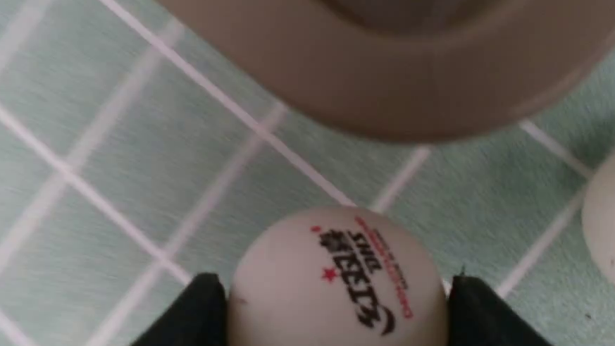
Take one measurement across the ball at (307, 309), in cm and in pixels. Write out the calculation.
Actual span: about 3.5 cm
Endpoints: (229, 309), (446, 309)
Span in the image = 446 - 229 = 217 px
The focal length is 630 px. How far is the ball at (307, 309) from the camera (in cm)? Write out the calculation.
Distance = focal length * actual span / span in the image = 630 * 3.5 / 217 = 10.2 cm
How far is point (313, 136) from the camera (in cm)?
17.7
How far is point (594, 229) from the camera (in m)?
0.141
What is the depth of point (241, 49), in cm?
8.7
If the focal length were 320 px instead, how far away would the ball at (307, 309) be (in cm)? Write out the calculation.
Distance = focal length * actual span / span in the image = 320 * 3.5 / 217 = 5.2 cm
